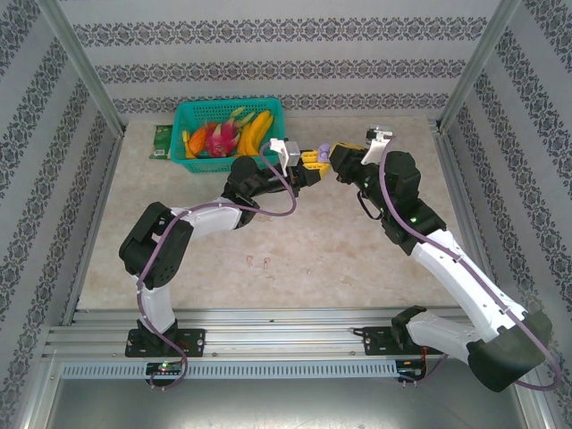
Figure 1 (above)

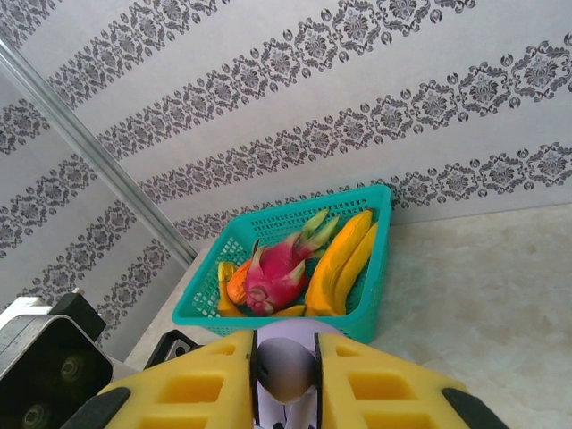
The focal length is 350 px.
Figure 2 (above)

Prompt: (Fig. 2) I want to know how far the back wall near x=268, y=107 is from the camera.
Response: 57 cm

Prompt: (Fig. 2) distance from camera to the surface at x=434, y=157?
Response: 52 cm

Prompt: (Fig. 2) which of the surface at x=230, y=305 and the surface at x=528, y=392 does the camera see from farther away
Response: the surface at x=230, y=305

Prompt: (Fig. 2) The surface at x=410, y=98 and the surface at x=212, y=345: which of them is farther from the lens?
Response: the surface at x=410, y=98

